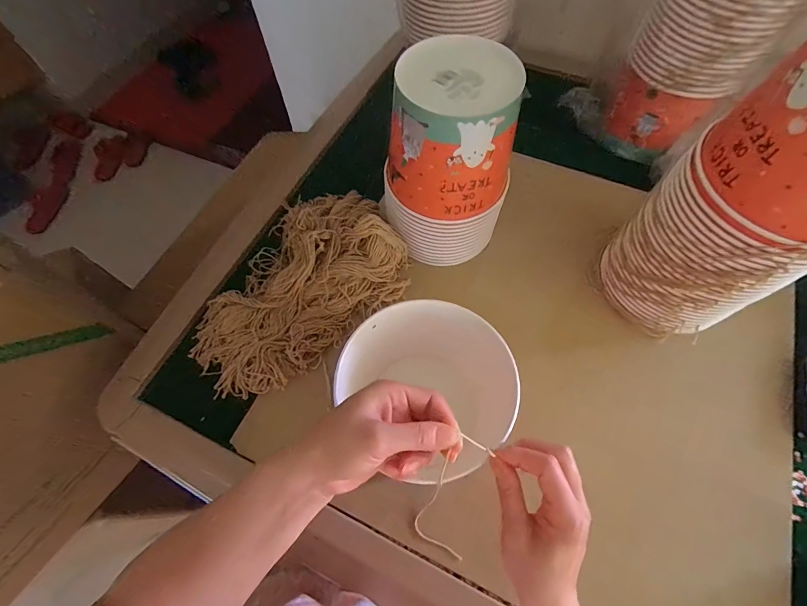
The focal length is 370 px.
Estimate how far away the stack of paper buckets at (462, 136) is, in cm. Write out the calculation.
Endpoints: (467, 35), (428, 265)
Actual span ≈ 27.3 cm
Span in the image = sqrt((467 - 428)^2 + (265 - 35)^2) = 233 px
Depth = focal length * actual span / span in the image = 370 * 27.3 / 233 = 43.4 cm
